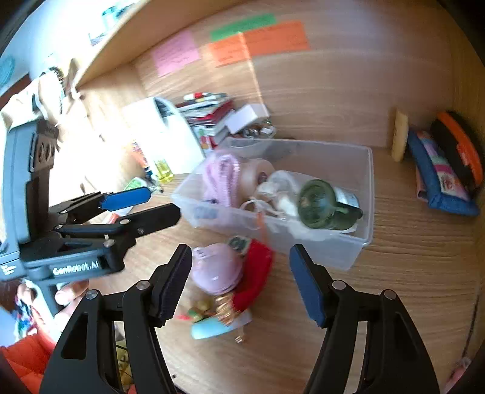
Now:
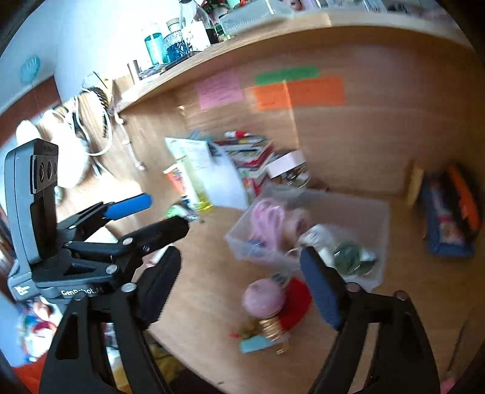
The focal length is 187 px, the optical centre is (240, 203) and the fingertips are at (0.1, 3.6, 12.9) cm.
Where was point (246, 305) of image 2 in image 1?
[195, 278]
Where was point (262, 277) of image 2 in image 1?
[217, 242]
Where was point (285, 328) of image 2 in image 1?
[242, 306]
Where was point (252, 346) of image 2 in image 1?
[205, 332]
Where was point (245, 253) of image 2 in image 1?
[198, 215]
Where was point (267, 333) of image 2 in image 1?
[222, 314]
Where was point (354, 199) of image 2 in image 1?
[326, 145]
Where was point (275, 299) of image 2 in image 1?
[229, 268]
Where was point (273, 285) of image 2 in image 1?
[229, 251]
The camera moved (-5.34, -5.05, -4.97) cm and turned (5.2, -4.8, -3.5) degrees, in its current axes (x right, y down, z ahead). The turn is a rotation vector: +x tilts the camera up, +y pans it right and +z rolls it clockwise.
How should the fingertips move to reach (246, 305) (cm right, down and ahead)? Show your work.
Match in image 1: (195, 278)
Lens distortion: too large to triangulate
Depth: about 24.0 cm
Right of the camera: about 0.9 cm
Down from the camera: about 14.8 cm
Offset = (right, down, depth) - fingertips = (0.9, 14.8, 24.0) - (0.1, 3.6, 12.9) = (0.8, 11.2, 11.1) cm
Is that point where the fingertips would close? no
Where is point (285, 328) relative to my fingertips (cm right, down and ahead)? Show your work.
Match in image 1: (242, 306)
Lens distortion: too large to triangulate
Depth: about 20.3 cm
Right of the camera: about 6.0 cm
Down from the camera: about 16.7 cm
Offset = (right, down, depth) - fingertips = (6.0, 16.7, 20.3) - (0.1, 3.6, 12.9) = (5.9, 13.1, 7.4) cm
Is that point where the fingertips would close? no
